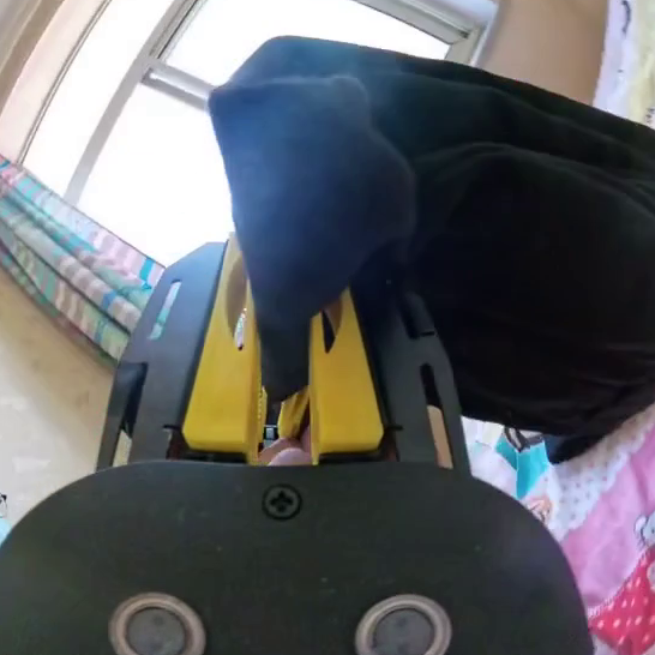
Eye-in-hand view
Compute the depth of the point at <68, 8> in camera coordinates.
[1] 41.9 cm [2] 78.5 cm [3] 22.3 cm
Answer: 2
What is the depth value of the point at <114, 176>?
[1] 110.6 cm [2] 66.0 cm
Answer: 1
Give the depth of the point at <104, 41> relative to the camera.
[1] 175.0 cm [2] 52.6 cm [3] 96.0 cm
Answer: 3
What is the depth value of the point at <89, 299>?
[1] 140.0 cm [2] 93.7 cm
Answer: 2
